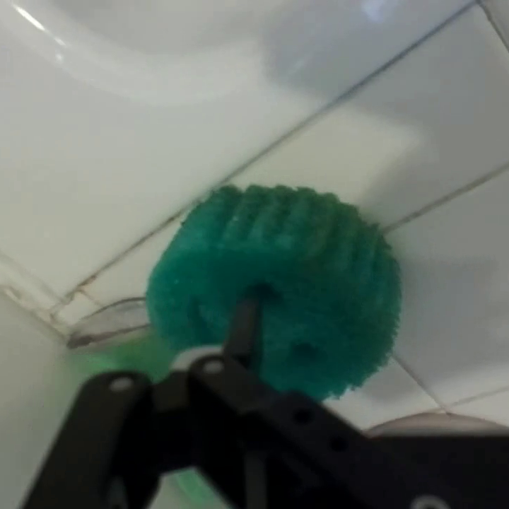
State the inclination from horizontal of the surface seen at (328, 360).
9 degrees
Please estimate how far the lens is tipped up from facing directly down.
41 degrees
